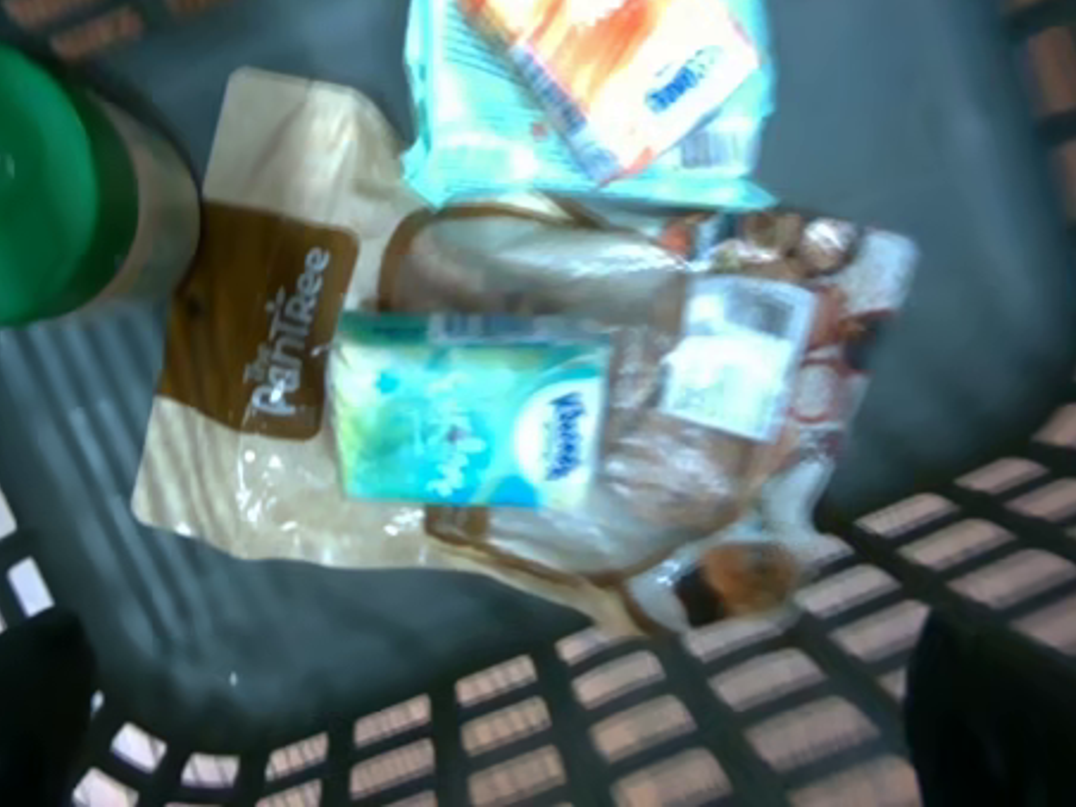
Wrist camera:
(1) Does moving the pale green packet at pixel (491, 151) a short way to the left in the image take it farther from the white label at pixel (734, 358)?
Solution: yes
(2) Which side of the pale green packet at pixel (491, 151) is the midpoint between the pale green packet at pixel (491, 151) and the white label at pixel (734, 358), left or right?
Solution: right
